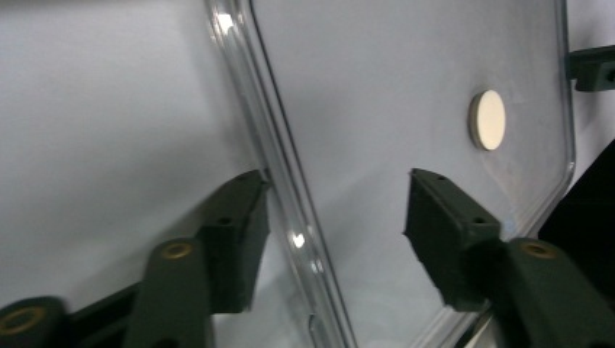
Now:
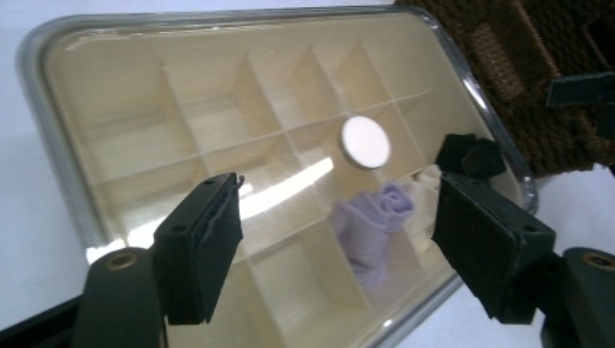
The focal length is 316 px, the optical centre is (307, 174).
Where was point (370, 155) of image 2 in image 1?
moved
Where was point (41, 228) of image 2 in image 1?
out of view
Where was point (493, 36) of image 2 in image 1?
out of view
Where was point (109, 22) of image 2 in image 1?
out of view
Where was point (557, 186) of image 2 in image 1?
out of view
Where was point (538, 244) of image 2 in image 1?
on the gripper
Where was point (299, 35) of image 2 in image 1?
out of view
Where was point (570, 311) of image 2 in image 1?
on the gripper
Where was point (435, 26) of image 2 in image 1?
out of view
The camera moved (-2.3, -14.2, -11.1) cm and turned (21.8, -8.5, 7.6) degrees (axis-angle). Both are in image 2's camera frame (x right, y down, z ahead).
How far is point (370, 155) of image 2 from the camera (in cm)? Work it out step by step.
In image 1: it moved, so can't triangulate
Depth ≈ 19.8 cm
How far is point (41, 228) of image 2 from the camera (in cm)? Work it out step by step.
In image 1: out of view, so can't triangulate
Depth ≈ 17.7 cm
